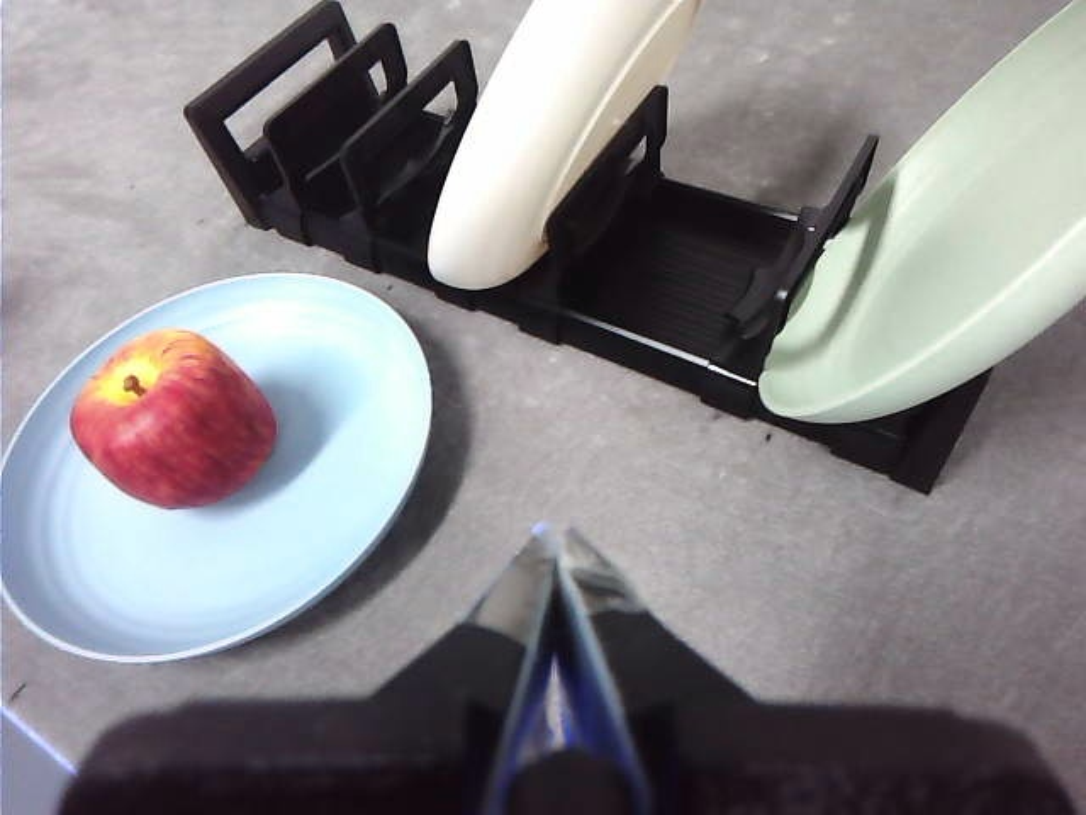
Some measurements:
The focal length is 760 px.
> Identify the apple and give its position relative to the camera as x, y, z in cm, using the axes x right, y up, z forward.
(-15.0, -0.6, 29.9)
